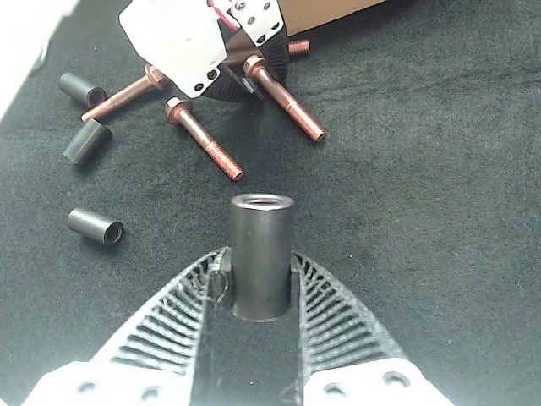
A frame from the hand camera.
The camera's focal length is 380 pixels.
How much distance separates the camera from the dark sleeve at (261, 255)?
11.5 cm
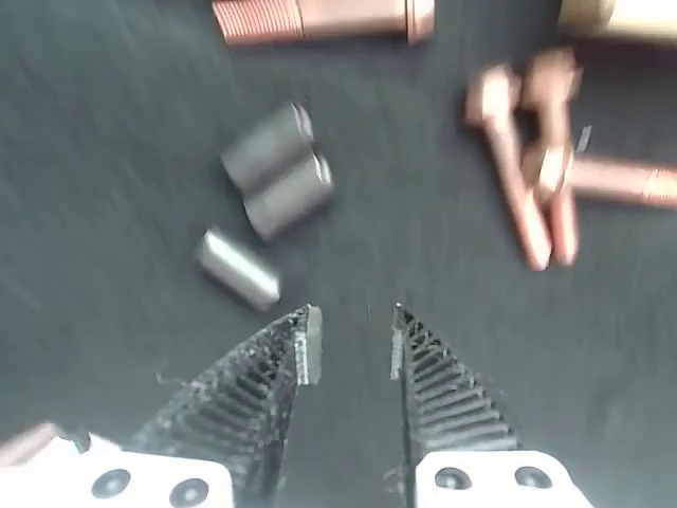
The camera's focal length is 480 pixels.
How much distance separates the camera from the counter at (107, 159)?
19.9 cm
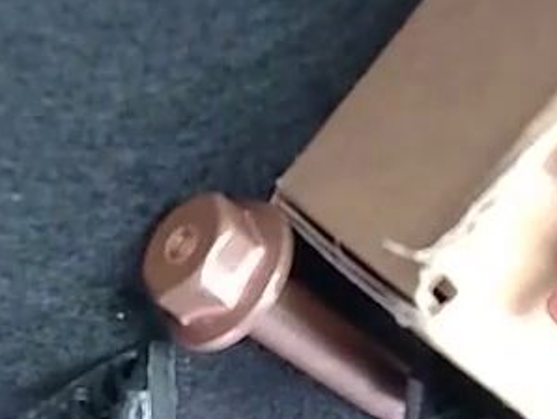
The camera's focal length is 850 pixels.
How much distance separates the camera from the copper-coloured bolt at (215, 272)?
10.9 cm
